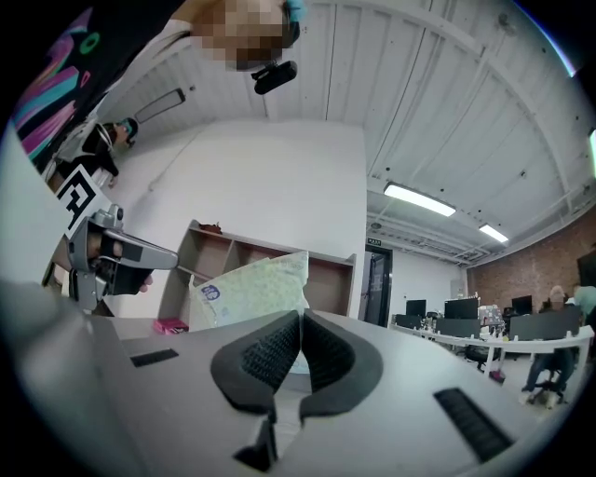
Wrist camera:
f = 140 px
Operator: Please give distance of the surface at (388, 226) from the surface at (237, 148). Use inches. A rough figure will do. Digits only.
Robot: 137
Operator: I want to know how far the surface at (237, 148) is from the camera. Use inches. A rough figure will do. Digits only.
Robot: 46
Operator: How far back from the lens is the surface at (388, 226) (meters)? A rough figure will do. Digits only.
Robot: 3.15
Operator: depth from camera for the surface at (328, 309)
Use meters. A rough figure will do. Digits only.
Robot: 0.65
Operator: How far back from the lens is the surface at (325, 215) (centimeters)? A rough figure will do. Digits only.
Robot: 86
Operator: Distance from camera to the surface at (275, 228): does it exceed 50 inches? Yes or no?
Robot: No
